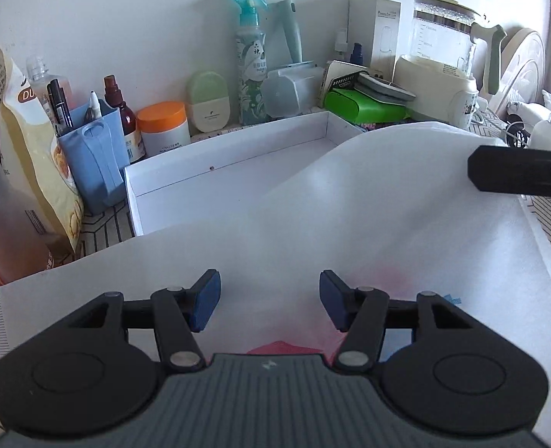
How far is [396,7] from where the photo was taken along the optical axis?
358mm

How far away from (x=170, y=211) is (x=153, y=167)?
54 mm

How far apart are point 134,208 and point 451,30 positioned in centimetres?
53.2

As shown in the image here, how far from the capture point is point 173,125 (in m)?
0.328

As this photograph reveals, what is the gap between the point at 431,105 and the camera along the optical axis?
1.314 feet

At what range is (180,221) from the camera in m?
0.265

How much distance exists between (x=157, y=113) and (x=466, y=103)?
48.6 cm

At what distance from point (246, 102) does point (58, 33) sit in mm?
290

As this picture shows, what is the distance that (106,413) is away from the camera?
3.9cm

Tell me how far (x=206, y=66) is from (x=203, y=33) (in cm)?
5.0

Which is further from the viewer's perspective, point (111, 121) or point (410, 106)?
point (410, 106)

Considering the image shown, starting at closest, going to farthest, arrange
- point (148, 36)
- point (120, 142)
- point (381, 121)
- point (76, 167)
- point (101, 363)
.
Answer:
point (101, 363)
point (76, 167)
point (120, 142)
point (148, 36)
point (381, 121)

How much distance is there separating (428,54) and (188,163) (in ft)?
1.417

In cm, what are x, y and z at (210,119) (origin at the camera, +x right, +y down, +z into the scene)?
(-9.5, -15.3, 39.4)

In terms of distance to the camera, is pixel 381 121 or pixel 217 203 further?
pixel 381 121

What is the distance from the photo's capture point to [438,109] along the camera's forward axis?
399 millimetres

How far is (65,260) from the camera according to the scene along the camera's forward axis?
0.686 feet

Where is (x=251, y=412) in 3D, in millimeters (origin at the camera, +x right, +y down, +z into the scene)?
(-4, 36, 45)

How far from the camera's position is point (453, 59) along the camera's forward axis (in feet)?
1.188

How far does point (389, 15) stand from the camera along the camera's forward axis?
0.364 m

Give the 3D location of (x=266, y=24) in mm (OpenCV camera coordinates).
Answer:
(-11, -285, 339)

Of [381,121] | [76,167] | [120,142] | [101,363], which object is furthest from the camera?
[381,121]

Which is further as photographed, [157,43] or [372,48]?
[372,48]
